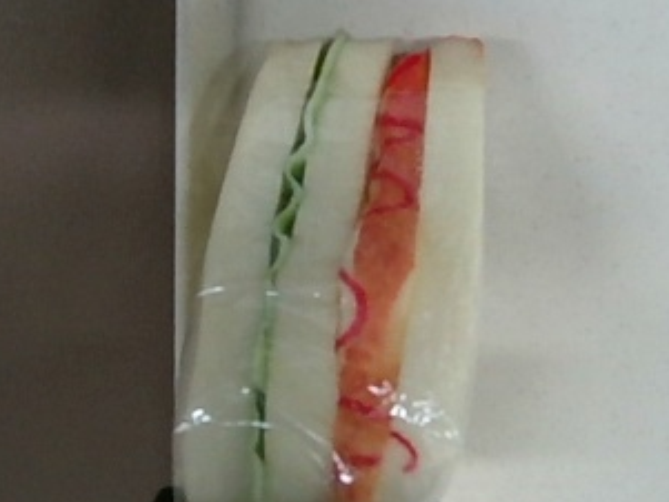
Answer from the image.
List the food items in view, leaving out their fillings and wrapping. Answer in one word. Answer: Sandwich
Please verify whether the lens is less than 9.2cm from point 101,316. Answer: nope
Tell me how far into the scene point 643,129 sits, measured from the camera. I need it in cm. Round it. Number only. Answer: 19
Check: point 530,432 nearer than 10cm to camera? Answer: nope
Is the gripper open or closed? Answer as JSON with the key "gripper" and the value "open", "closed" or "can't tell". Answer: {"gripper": "can't tell"}
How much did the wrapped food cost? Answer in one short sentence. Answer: I can't tell its price from the photo.
Point 643,49 further away than the sandwich at 341,394? Answer: yep
